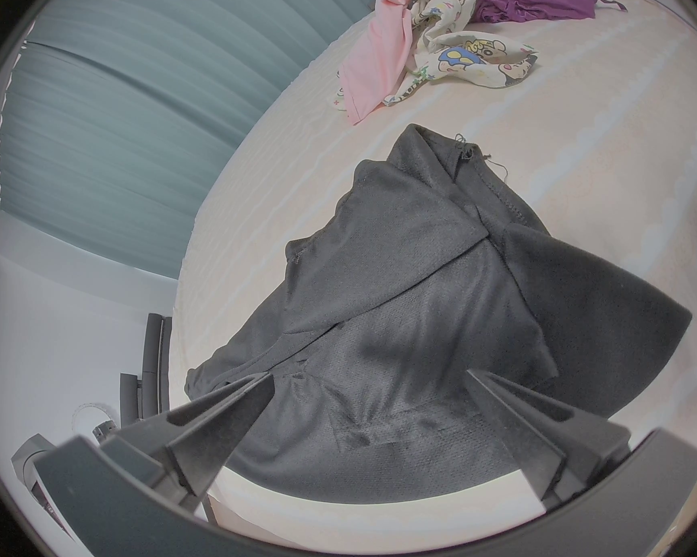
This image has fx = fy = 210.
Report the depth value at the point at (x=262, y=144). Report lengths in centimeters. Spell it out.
fifty-five centimetres
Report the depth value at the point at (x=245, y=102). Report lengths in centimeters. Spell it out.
one hundred centimetres
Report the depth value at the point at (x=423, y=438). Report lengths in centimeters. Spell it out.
ten centimetres
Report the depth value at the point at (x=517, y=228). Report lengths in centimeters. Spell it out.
nine centimetres
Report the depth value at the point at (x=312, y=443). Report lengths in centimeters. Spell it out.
fourteen centimetres
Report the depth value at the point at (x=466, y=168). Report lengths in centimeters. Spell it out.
twelve centimetres
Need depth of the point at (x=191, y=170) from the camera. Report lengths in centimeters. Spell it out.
one hundred twenty-five centimetres
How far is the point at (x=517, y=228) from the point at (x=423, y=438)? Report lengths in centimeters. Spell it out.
thirteen centimetres
